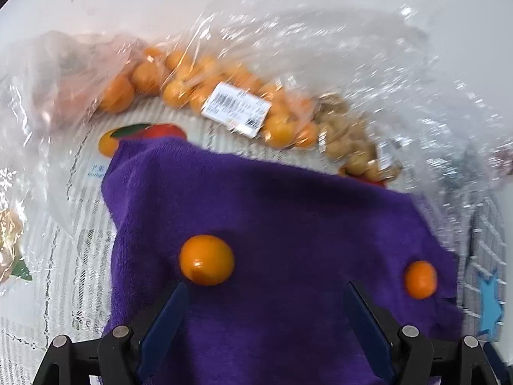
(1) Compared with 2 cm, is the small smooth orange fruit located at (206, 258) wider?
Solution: yes
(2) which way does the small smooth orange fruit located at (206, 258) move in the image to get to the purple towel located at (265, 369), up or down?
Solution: down
